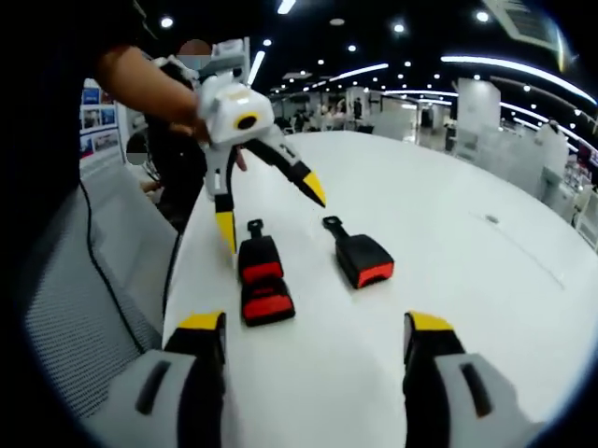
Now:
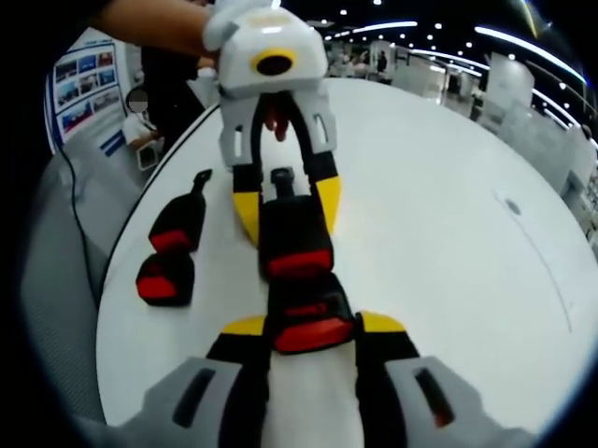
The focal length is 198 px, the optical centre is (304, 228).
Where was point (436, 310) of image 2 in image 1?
[451, 285]
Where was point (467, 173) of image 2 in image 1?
[449, 201]
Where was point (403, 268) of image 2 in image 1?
[424, 266]
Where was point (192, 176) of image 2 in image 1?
[239, 223]
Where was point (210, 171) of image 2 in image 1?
[258, 218]
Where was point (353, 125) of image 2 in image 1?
[357, 178]
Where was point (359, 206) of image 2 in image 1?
[385, 236]
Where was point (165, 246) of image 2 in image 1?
[256, 273]
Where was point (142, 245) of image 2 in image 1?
[211, 279]
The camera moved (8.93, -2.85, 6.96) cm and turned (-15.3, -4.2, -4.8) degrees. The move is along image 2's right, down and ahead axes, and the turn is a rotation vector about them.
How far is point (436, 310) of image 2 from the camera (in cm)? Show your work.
Same point in image 1: (451, 285)
Lens distortion: too large to triangulate
Depth by eye ≈ 12.0 cm
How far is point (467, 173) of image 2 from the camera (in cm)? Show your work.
Same point in image 1: (449, 201)
Lens distortion: too large to triangulate
Depth by eye ≈ 25.1 cm
